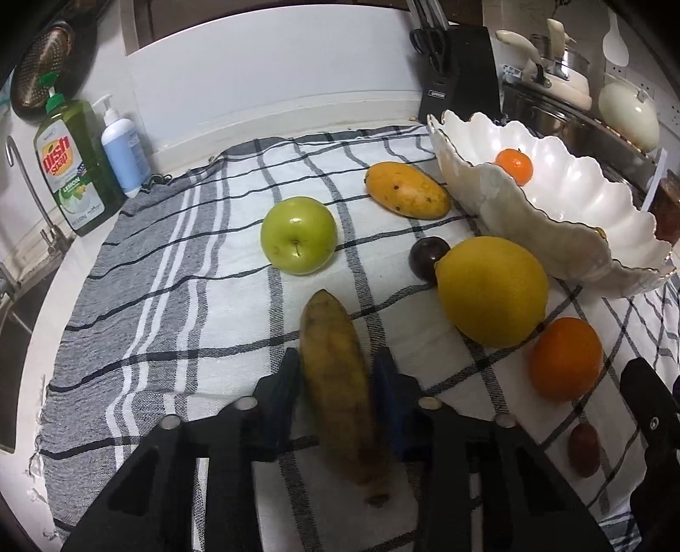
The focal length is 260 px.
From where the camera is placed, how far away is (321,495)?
0.286 feet

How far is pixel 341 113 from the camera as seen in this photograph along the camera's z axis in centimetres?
39.6

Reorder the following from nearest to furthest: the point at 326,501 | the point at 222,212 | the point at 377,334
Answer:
the point at 326,501 < the point at 377,334 < the point at 222,212

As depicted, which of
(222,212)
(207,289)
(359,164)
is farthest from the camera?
(359,164)

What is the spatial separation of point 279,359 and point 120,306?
6.11 inches

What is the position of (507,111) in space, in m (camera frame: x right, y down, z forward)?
(0.383, -0.399, 0.391)

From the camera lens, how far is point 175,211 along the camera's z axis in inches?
9.92

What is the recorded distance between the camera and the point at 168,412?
0.11 meters

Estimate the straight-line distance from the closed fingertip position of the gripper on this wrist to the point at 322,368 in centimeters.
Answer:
2.8

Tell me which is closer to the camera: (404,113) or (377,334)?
(377,334)

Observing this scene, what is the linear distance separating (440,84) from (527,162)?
0.25m

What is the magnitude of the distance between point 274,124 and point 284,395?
43.8cm

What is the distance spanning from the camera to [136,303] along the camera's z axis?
164 mm

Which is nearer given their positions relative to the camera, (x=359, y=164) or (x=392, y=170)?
(x=392, y=170)

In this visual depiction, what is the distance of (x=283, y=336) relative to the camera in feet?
0.47

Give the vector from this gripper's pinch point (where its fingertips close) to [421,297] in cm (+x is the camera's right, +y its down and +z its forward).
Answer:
(5.1, -2.9, 2.1)

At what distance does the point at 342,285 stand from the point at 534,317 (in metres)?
0.11

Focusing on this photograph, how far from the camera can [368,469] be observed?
0.08 m

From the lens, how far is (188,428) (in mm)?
66

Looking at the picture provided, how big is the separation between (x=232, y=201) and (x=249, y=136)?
0.710 ft

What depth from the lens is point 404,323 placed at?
0.14 metres

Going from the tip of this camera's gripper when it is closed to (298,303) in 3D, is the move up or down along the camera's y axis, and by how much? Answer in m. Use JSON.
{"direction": "up", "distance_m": 0.026}

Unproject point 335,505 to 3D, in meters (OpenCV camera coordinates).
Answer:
(-0.001, 0.093, 0.084)

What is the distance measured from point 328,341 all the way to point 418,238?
0.388 feet

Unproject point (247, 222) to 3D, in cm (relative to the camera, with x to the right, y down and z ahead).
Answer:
(-8.0, -5.8, 21.7)

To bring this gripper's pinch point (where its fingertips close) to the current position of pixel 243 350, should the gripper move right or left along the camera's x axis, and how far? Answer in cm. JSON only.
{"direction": "left", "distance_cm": 5.2}

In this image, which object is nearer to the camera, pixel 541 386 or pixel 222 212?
pixel 541 386
